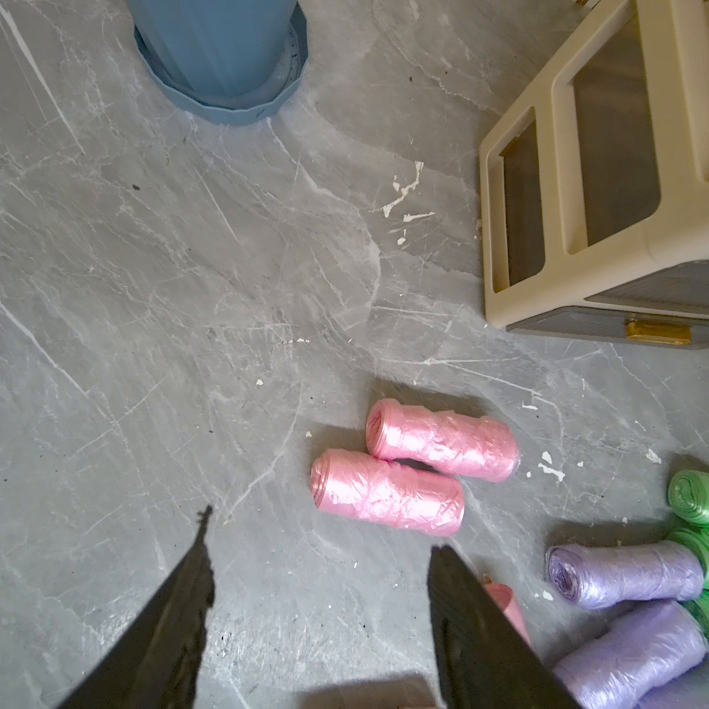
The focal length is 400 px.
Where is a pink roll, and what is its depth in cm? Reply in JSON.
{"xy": [365, 488], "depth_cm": 25.3}
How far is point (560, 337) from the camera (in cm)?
32.5
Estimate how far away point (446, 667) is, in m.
0.084
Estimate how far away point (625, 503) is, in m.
0.320
